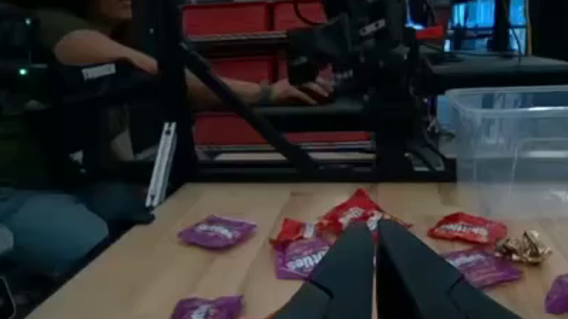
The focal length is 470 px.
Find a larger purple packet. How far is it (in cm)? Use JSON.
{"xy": [299, 257], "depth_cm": 51.3}
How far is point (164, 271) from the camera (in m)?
0.520
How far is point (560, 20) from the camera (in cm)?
227.6
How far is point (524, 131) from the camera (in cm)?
55.9
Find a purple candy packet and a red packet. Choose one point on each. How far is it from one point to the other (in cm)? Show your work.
Purple candy packet: at (486, 271), depth ~ 47.8 cm
Red packet: at (460, 228), depth ~ 56.3 cm
Offset in the image plane ~ 3.2 cm
Depth offset = 56.3 - 47.8 = 8.5 cm
Total distance = sqrt(offset in the image plane**2 + depth offset**2) = sqrt(3.2**2 + 8.5**2) = 9.1 cm
